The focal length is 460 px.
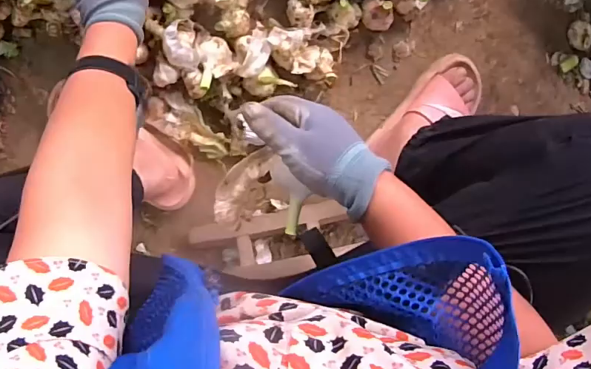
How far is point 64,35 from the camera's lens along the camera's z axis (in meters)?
0.611

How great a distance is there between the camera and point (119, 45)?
0.433 meters

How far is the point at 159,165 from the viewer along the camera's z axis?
0.633 meters

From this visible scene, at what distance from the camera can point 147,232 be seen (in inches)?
29.43

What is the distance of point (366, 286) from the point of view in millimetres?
329

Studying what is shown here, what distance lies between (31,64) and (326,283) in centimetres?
59.1

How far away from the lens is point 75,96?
346 mm

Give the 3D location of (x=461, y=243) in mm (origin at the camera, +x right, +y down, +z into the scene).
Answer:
(108, 41, 281)

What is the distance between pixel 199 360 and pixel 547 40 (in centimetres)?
77.3

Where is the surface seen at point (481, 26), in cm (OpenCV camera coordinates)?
(31.9, -24.8, 68.4)

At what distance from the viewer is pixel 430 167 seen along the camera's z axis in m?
0.516

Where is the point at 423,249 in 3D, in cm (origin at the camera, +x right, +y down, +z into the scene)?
(8.9, 4.7, 30.9)

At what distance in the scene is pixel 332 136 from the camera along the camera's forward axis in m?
0.367

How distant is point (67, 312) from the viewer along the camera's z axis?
0.762ft

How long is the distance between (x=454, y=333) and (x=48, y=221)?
0.293m

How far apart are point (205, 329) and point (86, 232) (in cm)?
11.0
